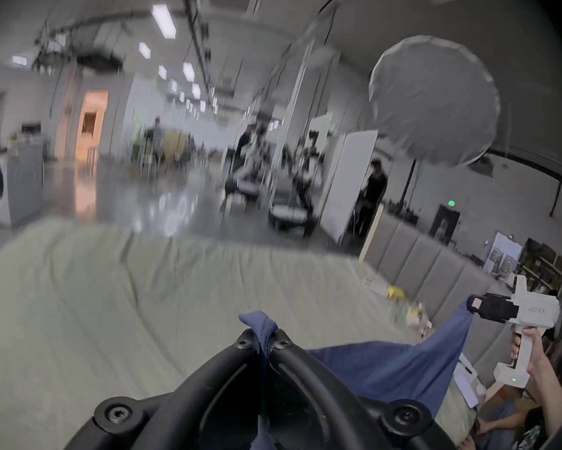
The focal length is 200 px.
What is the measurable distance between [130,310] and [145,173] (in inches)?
202.29

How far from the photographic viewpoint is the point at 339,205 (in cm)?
326.7

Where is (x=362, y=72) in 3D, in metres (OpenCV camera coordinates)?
(2.893, -5.270, 5.487)

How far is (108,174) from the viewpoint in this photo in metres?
3.646

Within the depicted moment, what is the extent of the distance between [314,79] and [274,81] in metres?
1.842

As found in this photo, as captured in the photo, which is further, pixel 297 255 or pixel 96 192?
pixel 96 192

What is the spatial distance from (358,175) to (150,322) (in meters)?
3.001

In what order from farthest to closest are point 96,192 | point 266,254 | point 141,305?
point 96,192 > point 266,254 > point 141,305

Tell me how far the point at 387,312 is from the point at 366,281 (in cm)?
24.8

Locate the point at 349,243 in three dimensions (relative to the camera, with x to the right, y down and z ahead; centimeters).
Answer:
(126.2, 32.3, 360.4)

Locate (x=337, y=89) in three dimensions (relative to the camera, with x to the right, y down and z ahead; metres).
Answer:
(1.853, -4.326, 5.531)

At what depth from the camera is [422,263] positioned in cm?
88.9

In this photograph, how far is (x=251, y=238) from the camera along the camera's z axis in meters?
2.496

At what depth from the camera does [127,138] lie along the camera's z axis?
5099mm

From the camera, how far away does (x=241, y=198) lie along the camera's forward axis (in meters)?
3.634

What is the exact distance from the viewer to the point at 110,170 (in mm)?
3966

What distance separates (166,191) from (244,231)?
6.513 feet

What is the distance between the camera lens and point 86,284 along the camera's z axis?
41.2cm

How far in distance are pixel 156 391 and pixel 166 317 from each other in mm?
222

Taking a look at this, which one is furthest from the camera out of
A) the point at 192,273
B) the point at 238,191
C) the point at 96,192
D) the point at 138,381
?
the point at 238,191

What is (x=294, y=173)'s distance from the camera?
276.3 cm

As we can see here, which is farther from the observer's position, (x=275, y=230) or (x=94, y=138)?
(x=94, y=138)

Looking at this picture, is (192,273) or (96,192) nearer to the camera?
(192,273)
